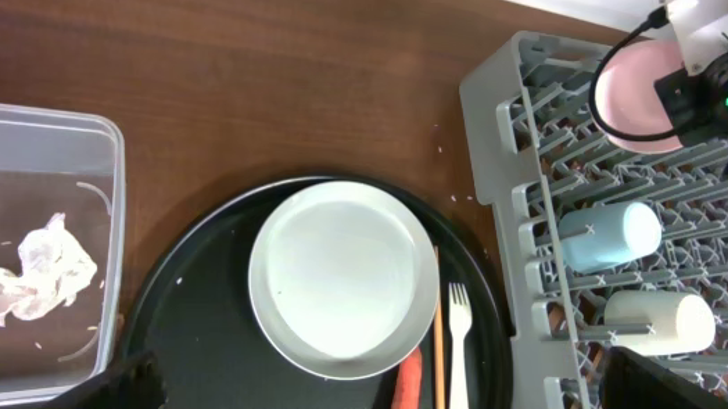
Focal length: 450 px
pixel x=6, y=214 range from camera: 37.2 centimeters
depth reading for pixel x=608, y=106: 40.6 centimeters
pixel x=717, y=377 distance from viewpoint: 54.2 centimeters
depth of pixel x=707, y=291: 58.9 centimeters
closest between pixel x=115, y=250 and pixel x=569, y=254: Pixel x=115, y=250
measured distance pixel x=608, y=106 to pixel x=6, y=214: 52.3 centimeters
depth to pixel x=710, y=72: 33.1 centimeters
